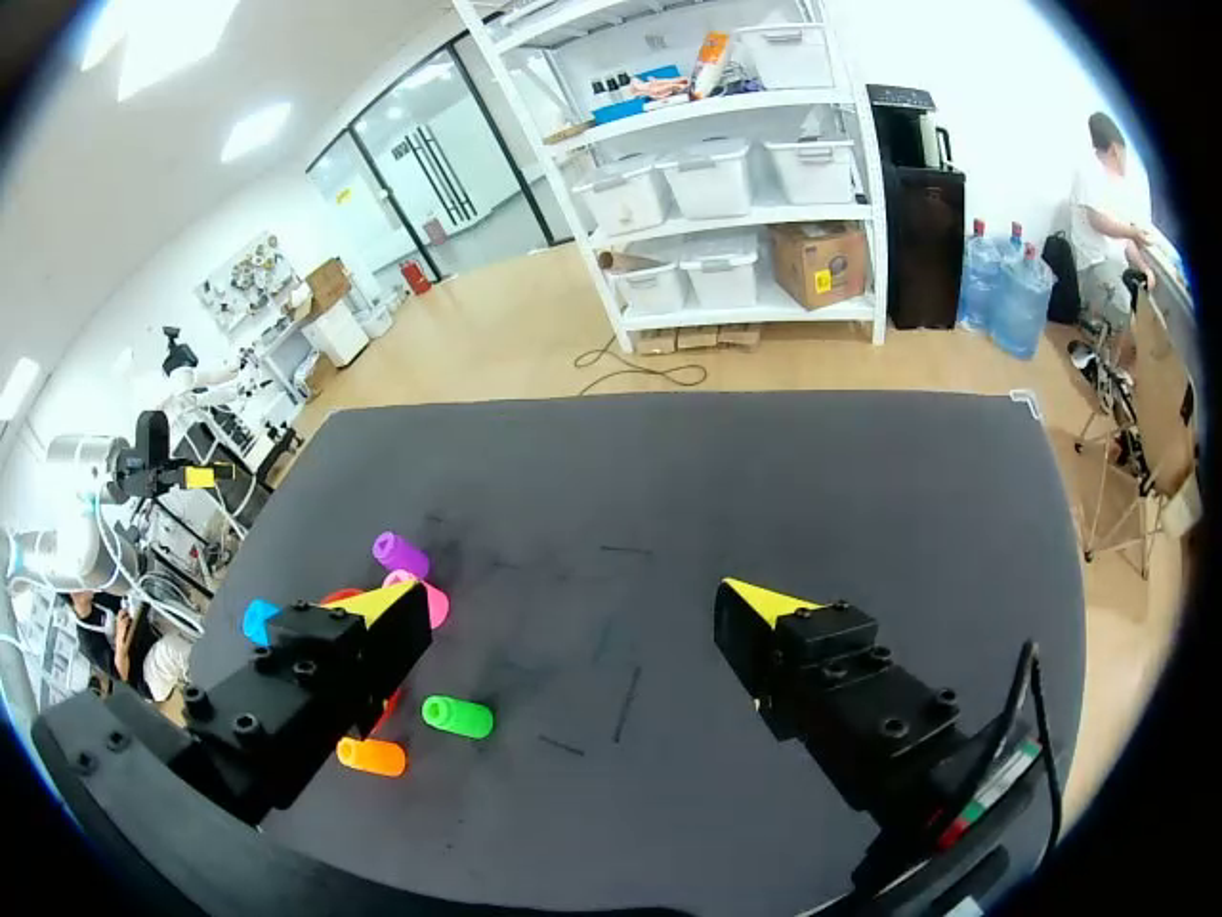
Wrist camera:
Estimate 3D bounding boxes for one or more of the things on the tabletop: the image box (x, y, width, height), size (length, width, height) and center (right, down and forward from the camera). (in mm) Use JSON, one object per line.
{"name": "green plastic cup", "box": [422, 695, 73, 44], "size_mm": [30, 25, 57], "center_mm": [-101, 190, 232]}

